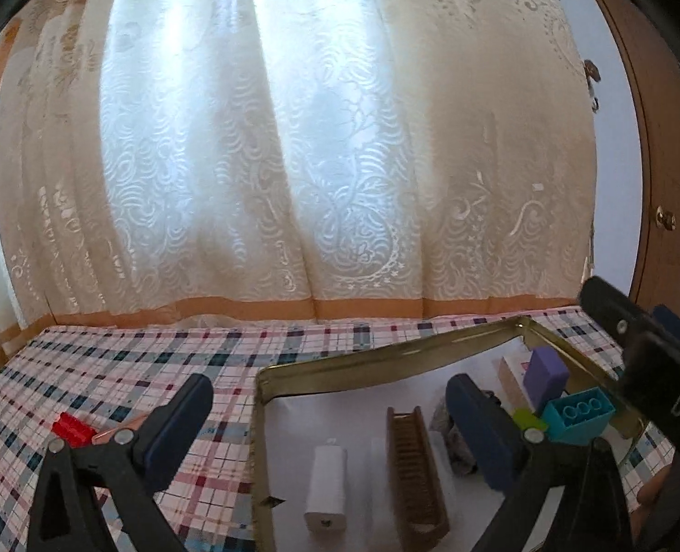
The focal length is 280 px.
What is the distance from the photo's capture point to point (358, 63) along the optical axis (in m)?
0.246

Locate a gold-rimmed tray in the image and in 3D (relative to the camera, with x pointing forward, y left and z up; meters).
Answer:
(382, 355), at (0.239, -0.038, -0.070)

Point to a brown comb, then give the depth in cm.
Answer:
(414, 473), 12.1 cm

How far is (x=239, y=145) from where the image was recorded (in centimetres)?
28.1

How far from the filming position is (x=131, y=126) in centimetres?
26.7

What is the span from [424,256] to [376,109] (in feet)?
0.631

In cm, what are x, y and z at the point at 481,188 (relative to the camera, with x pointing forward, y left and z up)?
(30.9, -17.7, 11.2)

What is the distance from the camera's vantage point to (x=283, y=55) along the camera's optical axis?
25.3cm

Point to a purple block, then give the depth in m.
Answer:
(546, 378), 0.154 m

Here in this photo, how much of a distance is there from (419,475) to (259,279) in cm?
30.0

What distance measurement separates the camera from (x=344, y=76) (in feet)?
0.839

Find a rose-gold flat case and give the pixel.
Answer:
[108, 434]

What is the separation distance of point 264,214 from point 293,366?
184 mm

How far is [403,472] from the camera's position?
0.402 ft

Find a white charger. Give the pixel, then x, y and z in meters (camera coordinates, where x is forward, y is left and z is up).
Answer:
(327, 494), at (0.113, 0.005, -0.113)

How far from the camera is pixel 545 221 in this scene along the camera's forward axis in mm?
313

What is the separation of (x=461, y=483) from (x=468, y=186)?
314mm

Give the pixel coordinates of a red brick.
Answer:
(72, 428)

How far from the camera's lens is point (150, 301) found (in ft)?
1.193

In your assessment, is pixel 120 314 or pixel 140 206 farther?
pixel 120 314

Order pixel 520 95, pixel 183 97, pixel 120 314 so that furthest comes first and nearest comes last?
pixel 120 314, pixel 183 97, pixel 520 95

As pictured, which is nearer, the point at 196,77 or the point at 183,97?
the point at 196,77

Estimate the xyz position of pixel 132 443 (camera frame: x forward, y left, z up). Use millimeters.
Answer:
(52, 58, -46)
